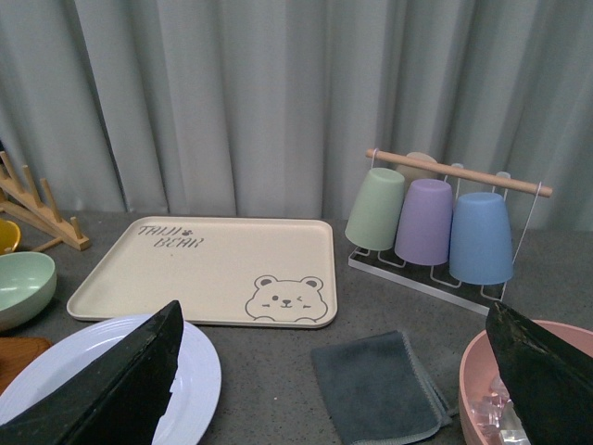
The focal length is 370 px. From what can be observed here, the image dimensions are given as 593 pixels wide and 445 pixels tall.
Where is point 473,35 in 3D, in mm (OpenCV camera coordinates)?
(292, -316, 603)

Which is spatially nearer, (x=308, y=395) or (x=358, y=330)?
(x=308, y=395)

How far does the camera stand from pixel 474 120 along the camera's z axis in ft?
2.144

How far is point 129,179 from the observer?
71.1 cm

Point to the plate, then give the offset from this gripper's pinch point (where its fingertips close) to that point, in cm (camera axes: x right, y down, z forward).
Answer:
(199, 372), offset (-11.2, 13.4, 29.4)

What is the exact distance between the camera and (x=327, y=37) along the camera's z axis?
0.593 m

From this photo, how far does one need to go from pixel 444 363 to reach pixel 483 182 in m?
0.240

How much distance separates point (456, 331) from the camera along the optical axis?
47.9 cm

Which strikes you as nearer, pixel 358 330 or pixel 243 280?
pixel 358 330

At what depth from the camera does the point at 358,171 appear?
0.693 metres

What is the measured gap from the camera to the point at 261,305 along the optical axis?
52.1 cm

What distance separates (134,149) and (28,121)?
200 mm

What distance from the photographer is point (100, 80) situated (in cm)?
60.7

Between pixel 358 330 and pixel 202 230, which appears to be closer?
pixel 358 330

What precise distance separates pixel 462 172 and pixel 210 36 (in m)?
0.434

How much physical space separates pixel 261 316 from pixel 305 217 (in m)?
0.289

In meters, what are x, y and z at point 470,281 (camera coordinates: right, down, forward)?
(0.224, 0.071, 0.475)

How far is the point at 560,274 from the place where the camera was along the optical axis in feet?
1.911
